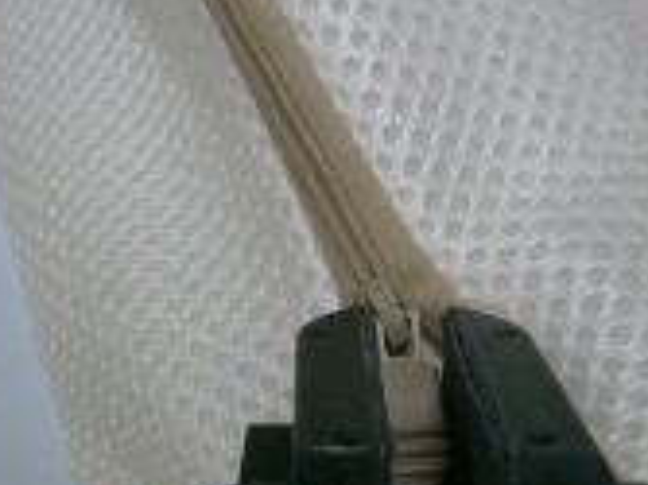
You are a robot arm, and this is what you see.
**Question:** How much distance separates the camera from pixel (549, 122) in m? A rough figure will do. Just the number.
**Answer:** 0.12

**Question:** Depth estimate for the zipper near (289, 95), please. Give it in m. A rough figure will do. Just the number.
**Answer:** 0.11

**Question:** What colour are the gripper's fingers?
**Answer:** The gripper's fingers are very dark, close to black.

**Question:** distance camera pixel (537, 126)
Give it in m. A rough figure will do. Just the number.
**Answer:** 0.12

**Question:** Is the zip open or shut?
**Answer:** The zip's visible length looks shut.

**Question:** From where this photo was taken, how far away is pixel (409, 64) in m? A rough figure will do. Just the number.
**Answer:** 0.11

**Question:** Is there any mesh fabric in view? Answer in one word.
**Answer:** Yes

